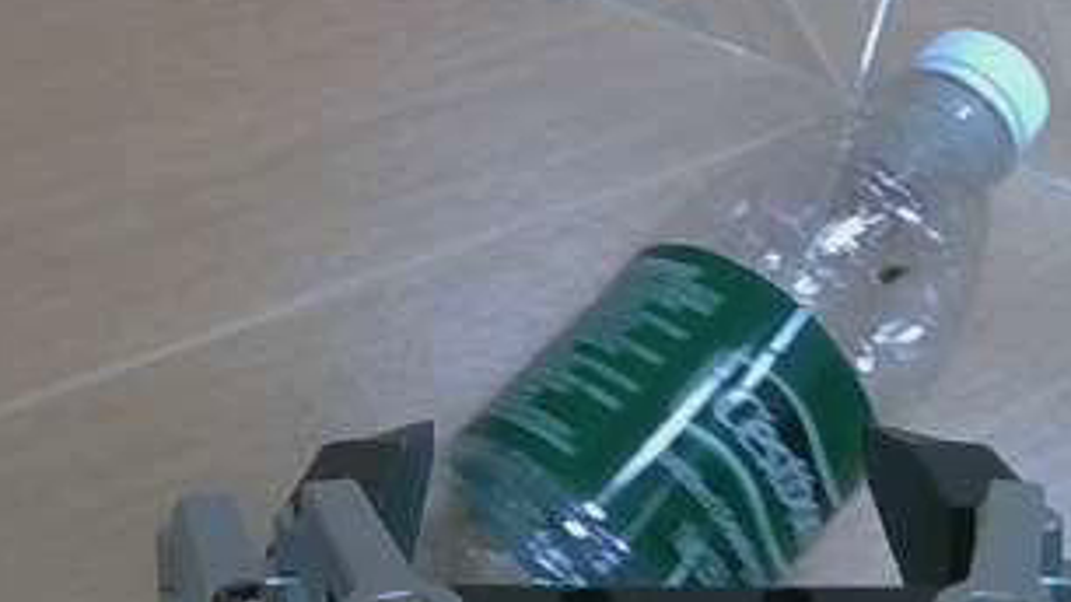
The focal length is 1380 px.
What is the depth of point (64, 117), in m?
0.310
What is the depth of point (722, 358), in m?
0.234
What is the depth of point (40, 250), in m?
0.294
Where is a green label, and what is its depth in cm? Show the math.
Location: (698, 414)
Edge pixels: (567, 331), (810, 536)
Size in the image = sqrt((810 - 567)^2 + (536 - 331)^2) = 318 px
Physical size ≈ 5.5 cm
Distance = focal length * physical size / size in the image = 1380 * 5.5 / 318 = 23.9 cm
